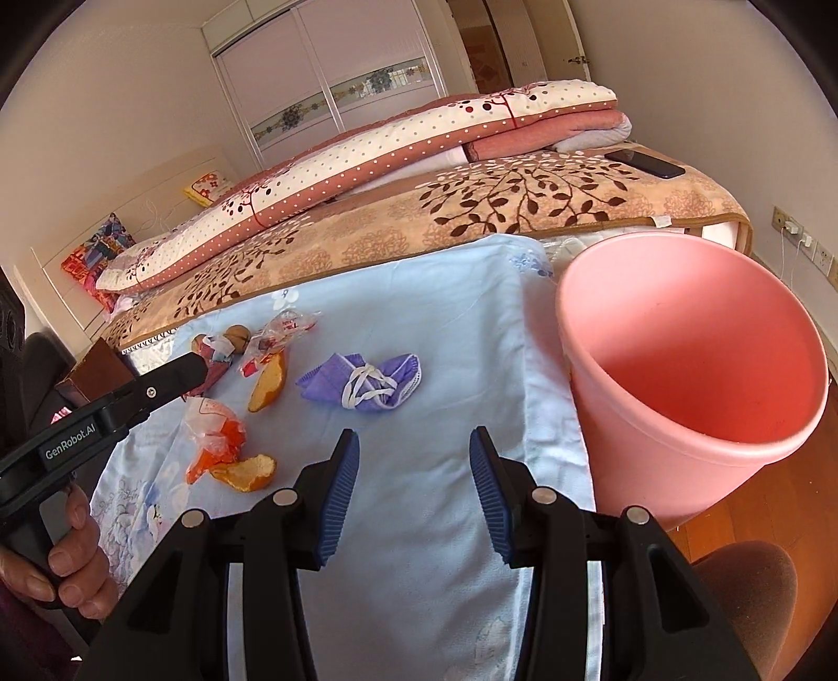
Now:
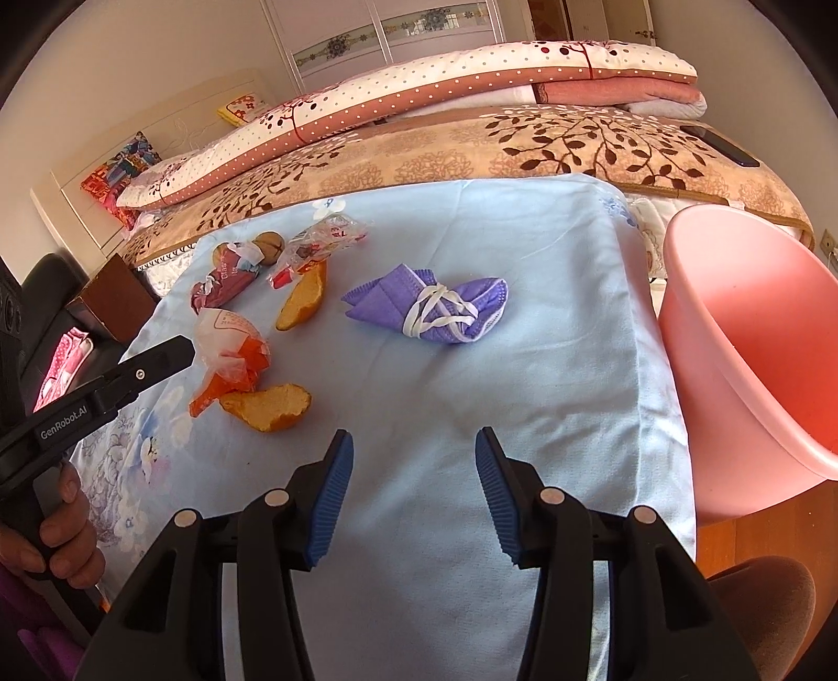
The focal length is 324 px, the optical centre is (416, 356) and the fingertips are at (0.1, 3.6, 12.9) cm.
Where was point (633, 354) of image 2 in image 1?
[523, 398]
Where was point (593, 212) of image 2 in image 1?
[501, 274]
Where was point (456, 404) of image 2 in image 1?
[384, 457]
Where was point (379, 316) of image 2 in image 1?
[323, 395]
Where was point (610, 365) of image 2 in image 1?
[504, 411]
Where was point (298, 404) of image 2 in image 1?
[268, 468]
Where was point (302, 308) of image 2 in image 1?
[268, 392]
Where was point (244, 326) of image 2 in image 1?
[223, 410]
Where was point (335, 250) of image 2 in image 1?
[290, 340]
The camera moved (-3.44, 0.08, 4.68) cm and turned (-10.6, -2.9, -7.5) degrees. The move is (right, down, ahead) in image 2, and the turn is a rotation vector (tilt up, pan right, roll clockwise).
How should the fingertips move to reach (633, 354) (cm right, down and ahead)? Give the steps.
Same point in image 1: (523, 398)
Lens distortion: too large to triangulate
Depth ≈ 12.8 cm
Right of the camera ≈ 10.3 cm
Down from the camera ≈ -0.1 cm
From the fingertips = (right, down, depth) - fingertips = (10.3, -0.1, 12.8) - (0.1, 3.6, 12.9) = (10.2, -3.7, -0.1) cm
Would closing now pinch that exact spot? no
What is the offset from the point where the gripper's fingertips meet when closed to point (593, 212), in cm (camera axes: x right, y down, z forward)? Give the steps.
Same point in image 1: (501, 274)
Lens distortion: too large to triangulate
Depth ≈ 20.2 cm
Right of the camera ≈ 13.5 cm
Down from the camera ≈ -10.9 cm
From the fingertips = (right, down, depth) - fingertips = (13.5, -10.9, 20.2) - (0.1, 3.6, 12.9) = (13.4, -14.5, 7.3) cm
Would closing now pinch that exact spot? no
